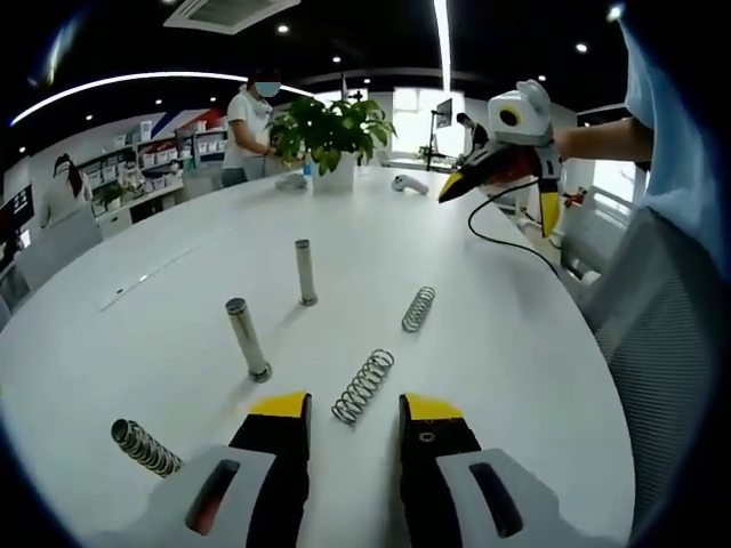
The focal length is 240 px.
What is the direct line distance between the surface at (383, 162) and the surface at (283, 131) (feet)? 9.8 ft
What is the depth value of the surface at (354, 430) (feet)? 0.4 ft
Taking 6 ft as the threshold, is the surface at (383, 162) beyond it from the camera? yes
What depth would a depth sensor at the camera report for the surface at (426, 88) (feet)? 13.0 ft
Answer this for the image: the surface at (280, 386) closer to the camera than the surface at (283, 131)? yes
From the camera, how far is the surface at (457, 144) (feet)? 13.3 ft
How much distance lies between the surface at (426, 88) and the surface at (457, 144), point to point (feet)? 5.4 ft
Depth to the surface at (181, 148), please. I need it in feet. 8.7 ft
